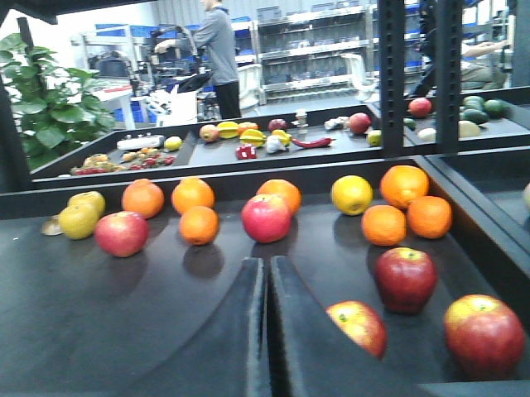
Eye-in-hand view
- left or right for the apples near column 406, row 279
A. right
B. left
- A
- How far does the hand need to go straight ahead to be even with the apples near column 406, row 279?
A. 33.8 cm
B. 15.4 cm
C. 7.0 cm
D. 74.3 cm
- A
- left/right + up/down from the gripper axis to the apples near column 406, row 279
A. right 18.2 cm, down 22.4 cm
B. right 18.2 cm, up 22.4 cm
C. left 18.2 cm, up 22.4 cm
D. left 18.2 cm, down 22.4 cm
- A
